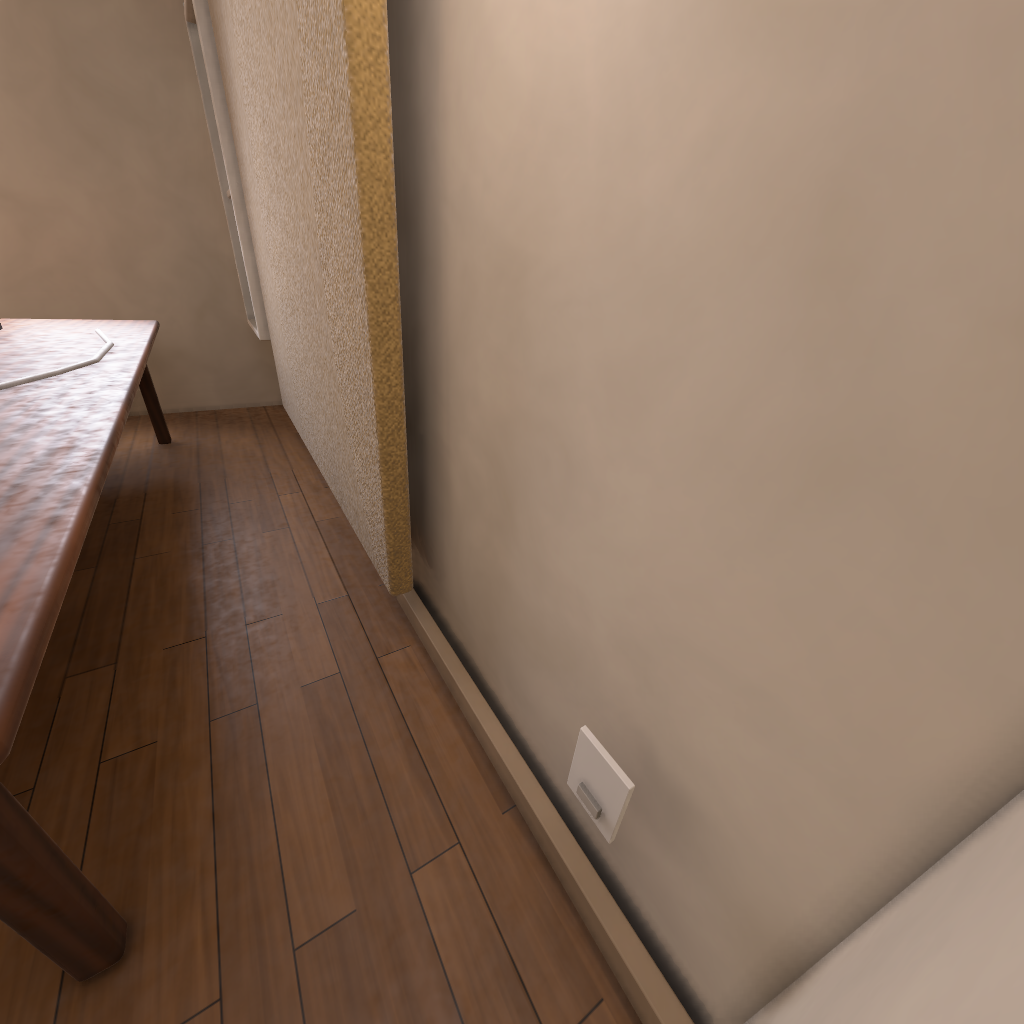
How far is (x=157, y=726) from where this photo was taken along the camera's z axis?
1209 mm

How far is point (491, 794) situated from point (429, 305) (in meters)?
1.276

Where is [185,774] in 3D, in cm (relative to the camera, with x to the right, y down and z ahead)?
(-84.0, 67.5, 110.6)

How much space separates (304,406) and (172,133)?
7.671 feet

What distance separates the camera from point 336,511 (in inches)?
90.27

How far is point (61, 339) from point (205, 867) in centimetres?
240.2

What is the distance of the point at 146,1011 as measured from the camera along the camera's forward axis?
762 mm

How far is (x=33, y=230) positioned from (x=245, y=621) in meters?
3.074

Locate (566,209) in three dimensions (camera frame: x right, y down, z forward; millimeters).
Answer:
(81, -451, 641)

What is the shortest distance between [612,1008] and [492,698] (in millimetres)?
662

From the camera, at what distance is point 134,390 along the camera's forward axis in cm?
148.6

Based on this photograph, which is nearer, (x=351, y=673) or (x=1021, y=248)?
(x=1021, y=248)

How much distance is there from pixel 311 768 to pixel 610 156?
4.738 ft

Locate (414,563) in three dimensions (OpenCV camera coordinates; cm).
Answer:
(-38.5, 20.3, 169.7)

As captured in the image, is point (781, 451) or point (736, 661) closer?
point (781, 451)

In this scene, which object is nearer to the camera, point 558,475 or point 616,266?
point 616,266

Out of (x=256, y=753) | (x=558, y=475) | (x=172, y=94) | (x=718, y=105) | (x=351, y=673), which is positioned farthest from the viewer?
(x=172, y=94)

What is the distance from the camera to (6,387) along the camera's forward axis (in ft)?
4.437

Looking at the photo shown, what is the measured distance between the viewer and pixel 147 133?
2698 millimetres

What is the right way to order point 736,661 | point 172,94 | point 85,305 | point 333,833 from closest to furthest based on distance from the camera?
point 736,661 → point 333,833 → point 172,94 → point 85,305

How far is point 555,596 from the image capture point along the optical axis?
88.6cm

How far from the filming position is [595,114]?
56.4 centimetres

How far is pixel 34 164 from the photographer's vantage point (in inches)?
99.35
